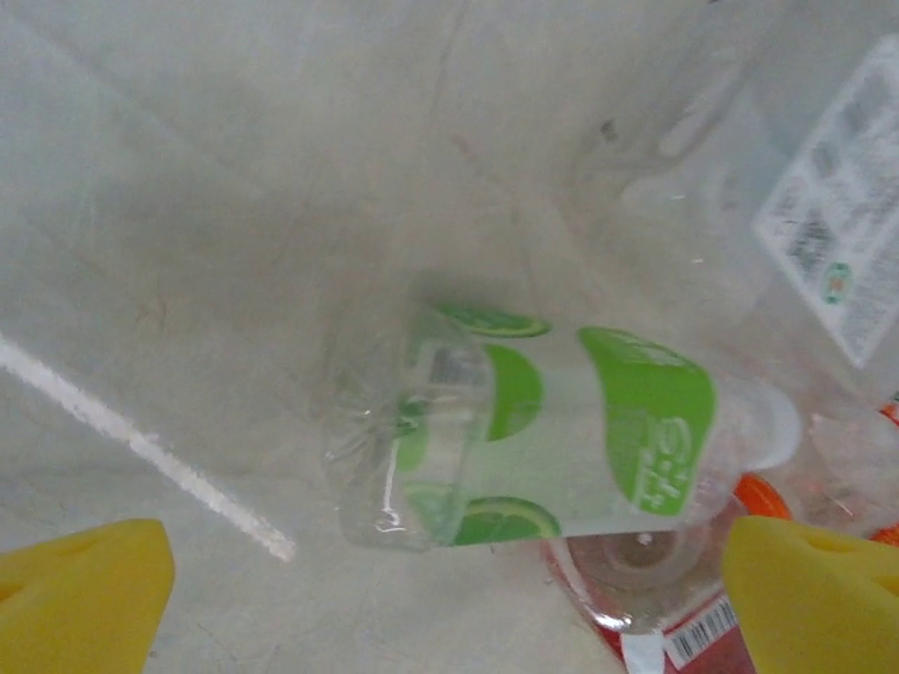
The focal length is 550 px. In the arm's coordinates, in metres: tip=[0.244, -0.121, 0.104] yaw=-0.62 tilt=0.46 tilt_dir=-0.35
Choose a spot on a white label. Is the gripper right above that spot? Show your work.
White label: at (829, 221)
Going straight down, the gripper lands at: (378, 451)
Gap right in the picture ≈ 0.132 m
Gap up in the picture ≈ 0.044 m
Picture right, in the arm's axes = (cos(yaw), sin(yaw)) = (cos(-0.62), sin(-0.62)) = (0.814, -0.581)
Picture up, in the arm's axes = (-sin(yaw), cos(yaw)) = (0.581, 0.814)
Move = gap right × picture right + gap up × picture up = 0.132 × (0.814, -0.581) + 0.044 × (0.581, 0.814) = (0.133, -0.041) m
Target = tip + move = (0.244, -0.121) + (0.133, -0.041) = (0.377, -0.162) m
Distance to move = √(0.133² + (-0.041)²) = 0.139 m
Lined up (within 0.02 m)? 0.139 ≥ 0.02, so no
